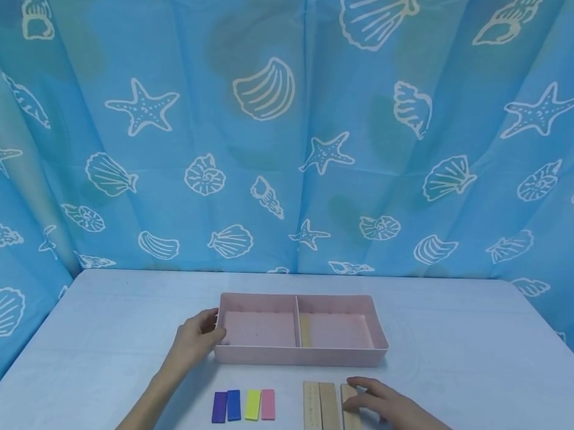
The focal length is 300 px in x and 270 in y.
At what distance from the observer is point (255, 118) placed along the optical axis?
471 mm

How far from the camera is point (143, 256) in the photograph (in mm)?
658

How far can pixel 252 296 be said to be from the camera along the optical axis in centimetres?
60.5

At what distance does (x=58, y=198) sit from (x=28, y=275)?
0.556 ft

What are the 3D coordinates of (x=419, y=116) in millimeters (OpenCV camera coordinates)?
(196, -163, 471)

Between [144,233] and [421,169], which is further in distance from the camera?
[144,233]

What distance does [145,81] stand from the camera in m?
0.424

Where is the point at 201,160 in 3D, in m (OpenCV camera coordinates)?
(-0.152, -0.106, 0.523)

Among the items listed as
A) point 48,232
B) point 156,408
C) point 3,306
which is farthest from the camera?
point 48,232

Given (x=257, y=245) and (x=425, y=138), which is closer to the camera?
(x=425, y=138)

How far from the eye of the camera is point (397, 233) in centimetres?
63.6

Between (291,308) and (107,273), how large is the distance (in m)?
0.436

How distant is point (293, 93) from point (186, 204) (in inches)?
11.68

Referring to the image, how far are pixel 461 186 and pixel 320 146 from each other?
0.916 ft

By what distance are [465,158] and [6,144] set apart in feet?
2.625

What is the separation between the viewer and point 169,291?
2.141ft

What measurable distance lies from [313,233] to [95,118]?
45.4cm

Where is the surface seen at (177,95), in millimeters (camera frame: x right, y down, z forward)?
(-166, -200, 447)

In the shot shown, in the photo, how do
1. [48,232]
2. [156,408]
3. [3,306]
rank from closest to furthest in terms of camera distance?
[156,408] → [3,306] → [48,232]

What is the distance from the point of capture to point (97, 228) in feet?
1.978

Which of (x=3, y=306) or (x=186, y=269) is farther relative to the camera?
(x=186, y=269)

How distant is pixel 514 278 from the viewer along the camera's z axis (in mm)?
755

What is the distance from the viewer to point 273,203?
1.878 ft
